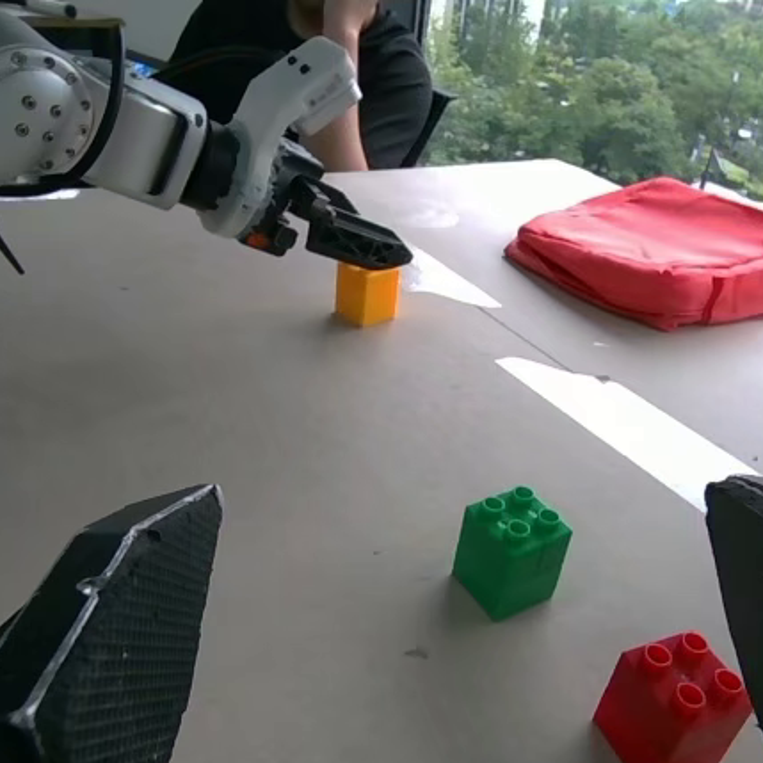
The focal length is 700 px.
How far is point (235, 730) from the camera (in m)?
0.22
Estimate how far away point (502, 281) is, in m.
0.56
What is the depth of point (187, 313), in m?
0.45
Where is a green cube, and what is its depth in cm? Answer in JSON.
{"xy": [513, 552], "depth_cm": 25.6}
